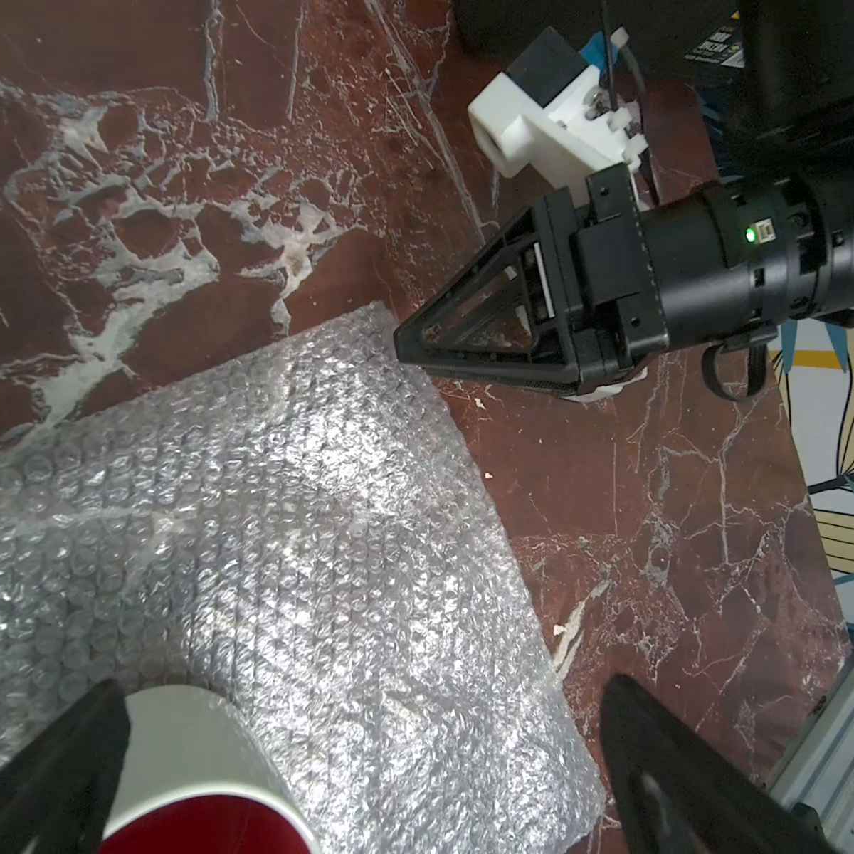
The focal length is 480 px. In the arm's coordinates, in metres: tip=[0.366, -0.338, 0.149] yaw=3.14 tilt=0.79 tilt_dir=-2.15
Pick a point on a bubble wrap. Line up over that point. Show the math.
Bubble wrap: pixel (248, 538)
Where the gripper would land: (218, 598)
Error right in the image ≈ 0.012 m
Error up in the image ≈ 0.024 m
Image right, in the arm's axes = (cos(yaw), sin(yaw)) = (cos(3.14), sin(3.14)) = (-1.000, 0.002)
Image up, in the arm's axes = (-sin(yaw), cos(yaw)) = (-0.002, -1.000)
Move = error right × image right + error up × image up = 0.012 × (-1.000, 0.002) + 0.024 × (-0.002, -1.000) = (-0.012, -0.024) m
Target = tip + move = (0.366, -0.338) + (-0.012, -0.024) = (0.354, -0.362) m
Length of the move = √((-0.012)² + (-0.024)²) = 0.027 m
Lined up before the move (within 0.02 m)? 0.027 ≥ 0.02, so no
